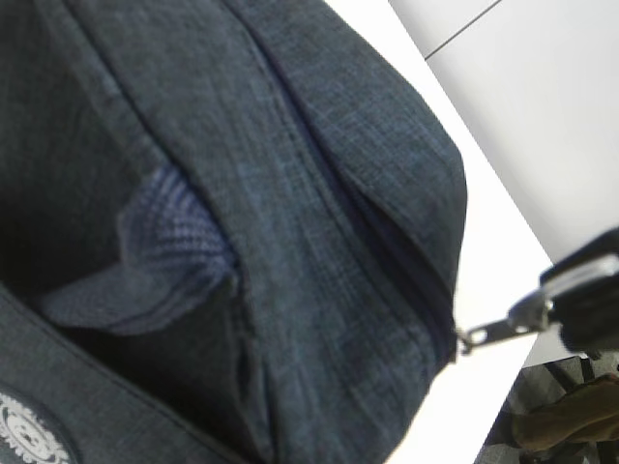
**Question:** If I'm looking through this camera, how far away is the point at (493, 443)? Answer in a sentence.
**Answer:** The distance between the camera and the point at (493, 443) comes out to 108.0 centimetres.

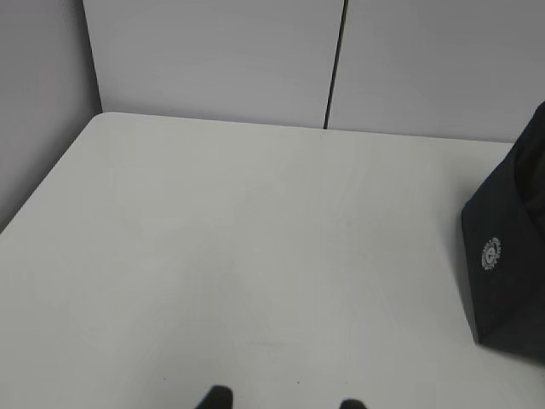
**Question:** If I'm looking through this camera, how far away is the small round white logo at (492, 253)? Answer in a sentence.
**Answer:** The distance between the camera and the small round white logo at (492, 253) comes out to 45.0 centimetres.

